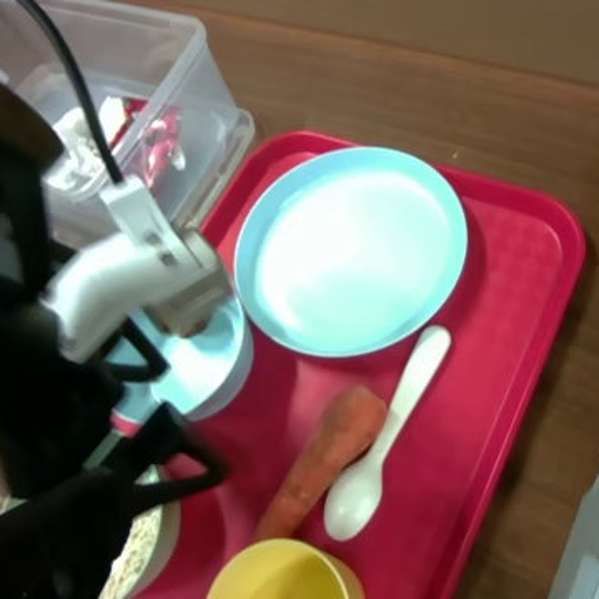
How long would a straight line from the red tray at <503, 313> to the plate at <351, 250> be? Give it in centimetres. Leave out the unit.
12.9
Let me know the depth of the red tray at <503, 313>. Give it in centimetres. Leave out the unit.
38.9
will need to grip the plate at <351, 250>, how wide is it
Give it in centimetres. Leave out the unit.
18.3
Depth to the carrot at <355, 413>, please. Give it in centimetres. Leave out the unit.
34.1
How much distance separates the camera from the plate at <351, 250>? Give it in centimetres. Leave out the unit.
43.2
